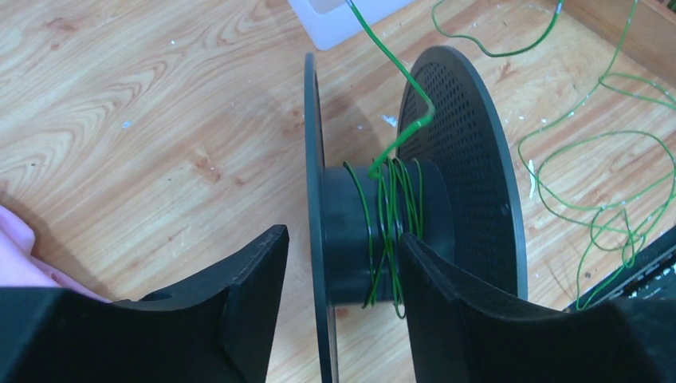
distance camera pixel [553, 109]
about 31.4 cm
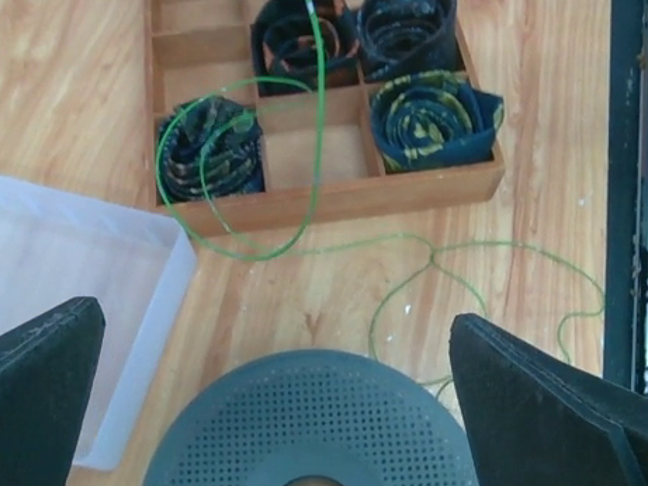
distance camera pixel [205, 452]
about 34.5 cm
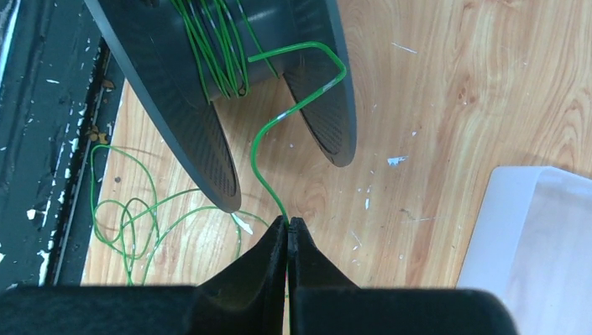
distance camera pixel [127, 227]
about 28.9 cm
